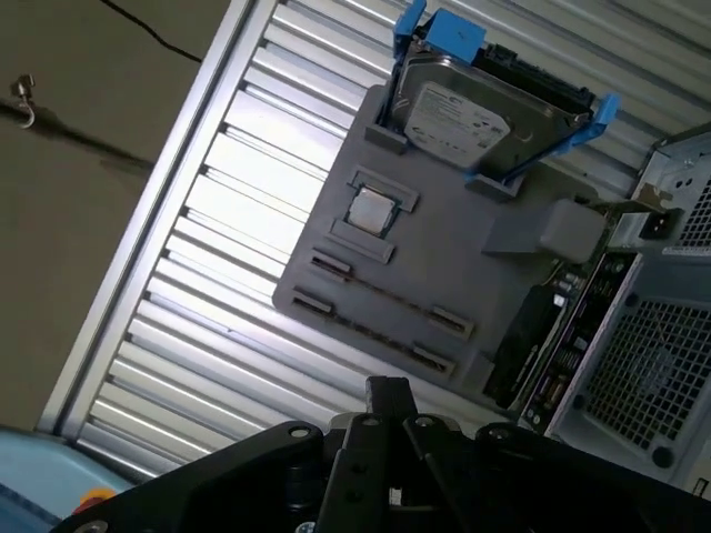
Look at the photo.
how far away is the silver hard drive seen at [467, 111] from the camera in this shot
roughly 26.0 centimetres
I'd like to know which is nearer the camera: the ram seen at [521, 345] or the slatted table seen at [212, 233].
the ram
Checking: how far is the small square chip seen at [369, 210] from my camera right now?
roughly 35.9 centimetres
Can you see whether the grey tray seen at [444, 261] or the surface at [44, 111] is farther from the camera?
the surface at [44, 111]
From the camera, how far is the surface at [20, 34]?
roughly 110.2 centimetres
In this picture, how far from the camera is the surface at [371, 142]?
roughly 36.4 centimetres
